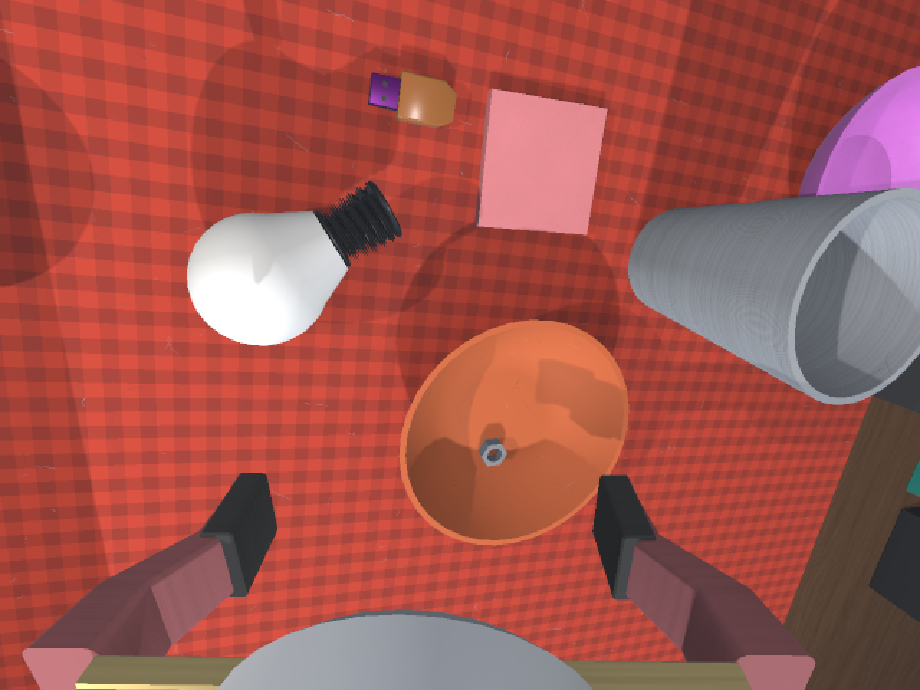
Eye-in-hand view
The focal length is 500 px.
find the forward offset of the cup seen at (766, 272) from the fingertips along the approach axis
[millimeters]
Approximately 64 millimeters.
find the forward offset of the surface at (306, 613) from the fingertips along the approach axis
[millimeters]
Approximately 77 millimeters.
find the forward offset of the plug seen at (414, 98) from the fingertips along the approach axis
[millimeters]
Approximately 118 millimeters.
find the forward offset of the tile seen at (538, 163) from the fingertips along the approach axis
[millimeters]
Approximately 136 millimeters.
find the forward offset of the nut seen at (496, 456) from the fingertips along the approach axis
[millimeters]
Approximately 113 millimeters.
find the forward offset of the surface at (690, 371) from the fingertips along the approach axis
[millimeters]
Approximately 165 millimeters.
